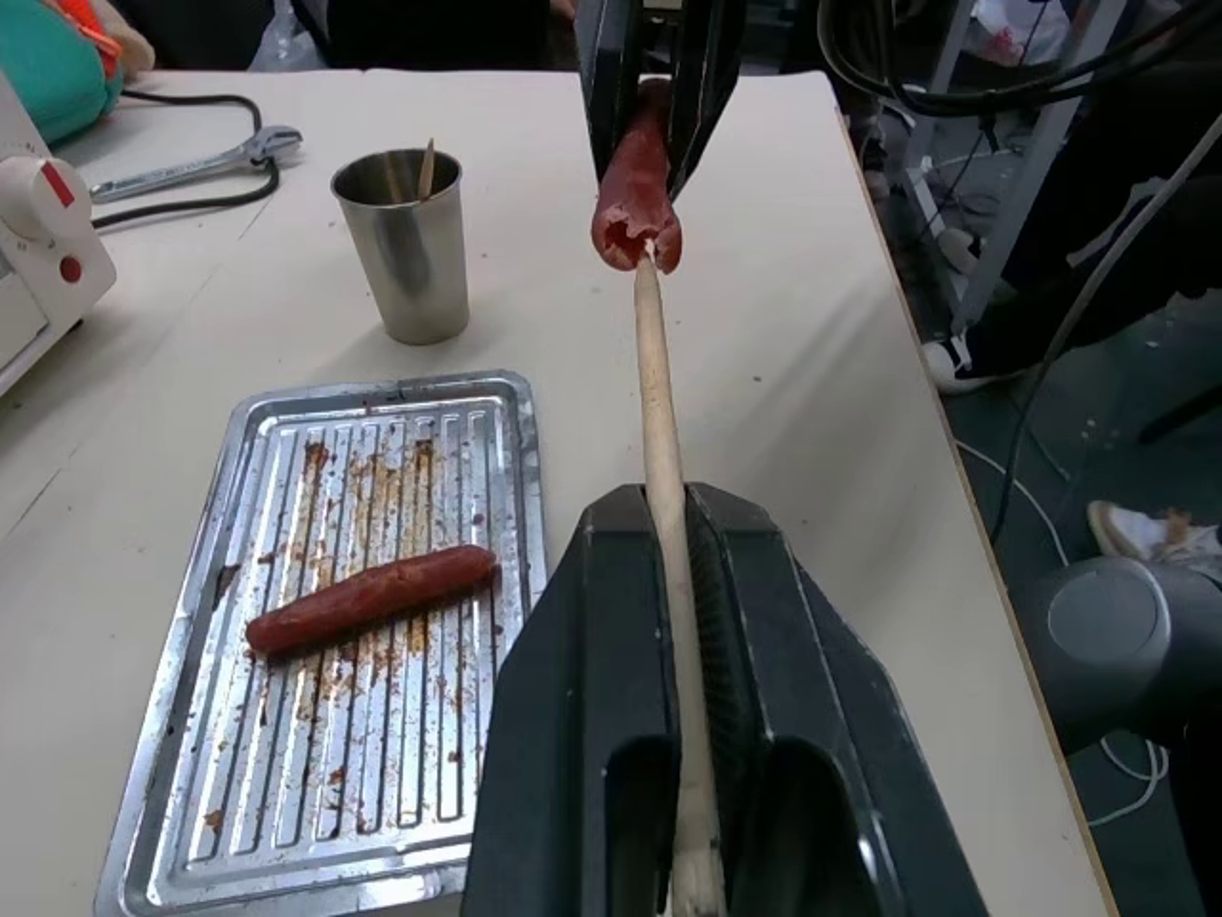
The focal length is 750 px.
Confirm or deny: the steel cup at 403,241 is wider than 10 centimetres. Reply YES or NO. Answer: NO
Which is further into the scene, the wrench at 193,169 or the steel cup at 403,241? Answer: The wrench, by depth.
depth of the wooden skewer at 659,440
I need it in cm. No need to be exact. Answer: Depth: 10 centimetres.
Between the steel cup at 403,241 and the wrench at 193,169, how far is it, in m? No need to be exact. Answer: 0.30 metres or so.
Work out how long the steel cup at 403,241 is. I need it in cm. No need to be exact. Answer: Estimated 10 centimetres.
